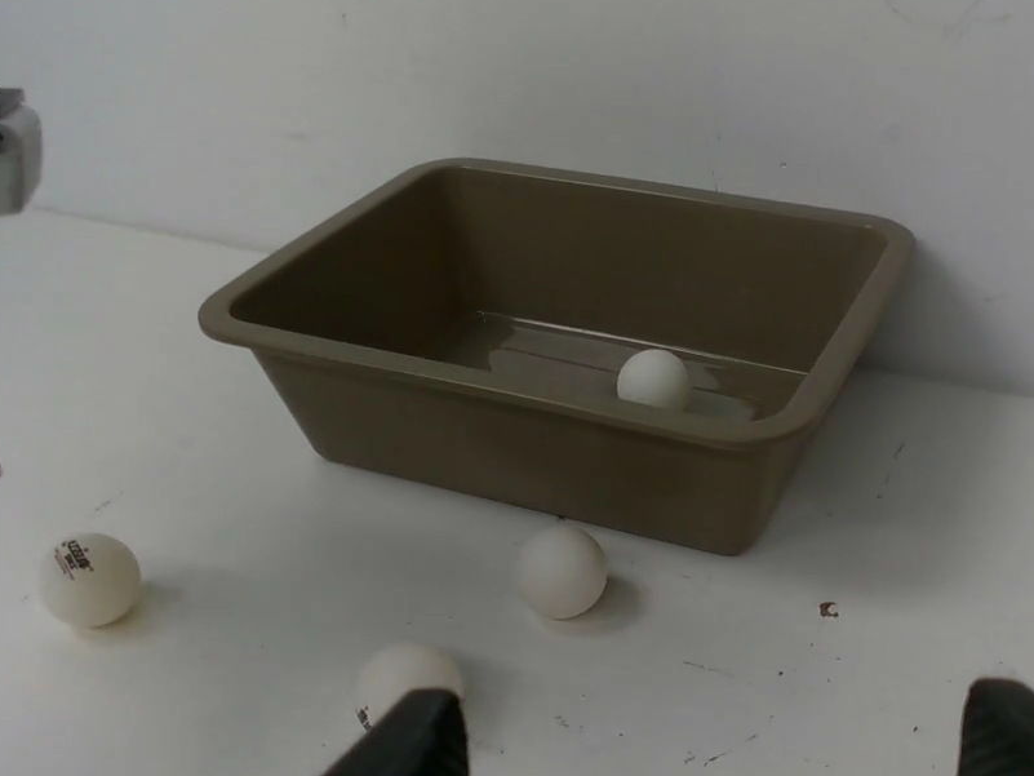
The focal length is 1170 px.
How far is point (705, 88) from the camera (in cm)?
64.0
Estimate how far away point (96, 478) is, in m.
0.617
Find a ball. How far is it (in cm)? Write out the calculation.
Position in the image: (87, 571)
Edge pixels: (90, 533), (90, 626)
Apparent span = 626 - 533 = 93 px
Actual span ≈ 4.0 cm
Distance from the camera = focal length * actual span / apparent span = 1170 * 4.0 / 93 = 50.3 cm
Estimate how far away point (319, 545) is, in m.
0.566
